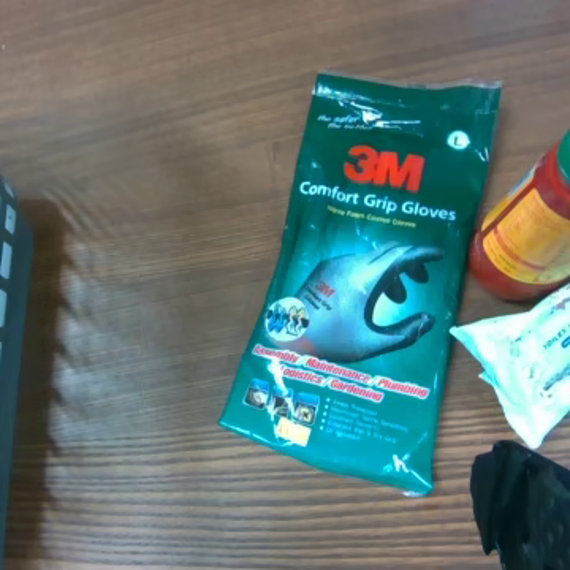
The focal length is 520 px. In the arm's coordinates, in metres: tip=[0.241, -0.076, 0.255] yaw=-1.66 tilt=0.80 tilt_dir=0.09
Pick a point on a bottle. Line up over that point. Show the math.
Bottle: at (548, 222)
Going straight down, the gripper lands at: (310, 465)
Offset right in the picture ≈ 0.130 m
Offset up in the picture ≈ 0.117 m
Picture right, in the arm's axes = (cos(yaw), sin(yaw)) = (cos(-1.66), sin(-1.66)) = (-0.089, -0.996)
Picture up, in the arm's axes = (-sin(yaw), cos(yaw)) = (0.996, -0.089)
Move = offset right * picture right + offset up * picture up = 0.130 * (-0.089, -0.996) + 0.117 * (0.996, -0.089) = (0.105, -0.140) m
New position = tip + move = (0.241, -0.076) + (0.105, -0.140) = (0.346, -0.216) m
Distance to move = sqrt(0.105^2 + (-0.140)^2) = 0.175 m
Lined up to begin with (within 0.02 m)? 0.175 >= 0.02, so no
